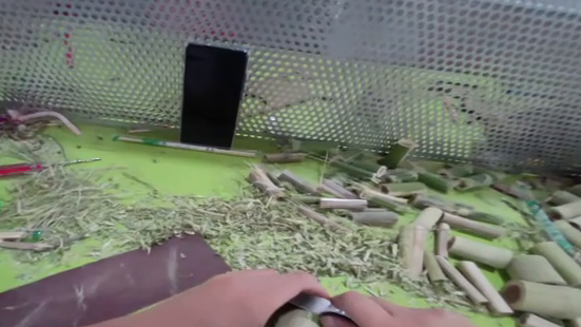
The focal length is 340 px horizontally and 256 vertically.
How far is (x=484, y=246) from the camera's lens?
381 mm

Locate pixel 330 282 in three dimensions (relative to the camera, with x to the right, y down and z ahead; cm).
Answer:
(4.0, 15.1, 30.9)

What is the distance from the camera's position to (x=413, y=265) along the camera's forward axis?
0.346 m

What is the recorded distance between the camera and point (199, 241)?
1.052 feet

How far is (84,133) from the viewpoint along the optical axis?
469mm

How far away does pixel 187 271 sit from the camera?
0.926 ft

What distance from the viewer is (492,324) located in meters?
0.304

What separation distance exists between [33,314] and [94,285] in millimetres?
51

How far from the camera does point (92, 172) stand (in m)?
0.392

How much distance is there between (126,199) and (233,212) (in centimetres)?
12.6

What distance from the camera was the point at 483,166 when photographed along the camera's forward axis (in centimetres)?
58.4

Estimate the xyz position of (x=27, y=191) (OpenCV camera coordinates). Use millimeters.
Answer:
(-289, 36, 332)

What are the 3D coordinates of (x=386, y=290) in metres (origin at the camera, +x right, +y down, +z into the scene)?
(0.093, 0.163, 0.314)

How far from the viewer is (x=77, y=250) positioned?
0.275 meters
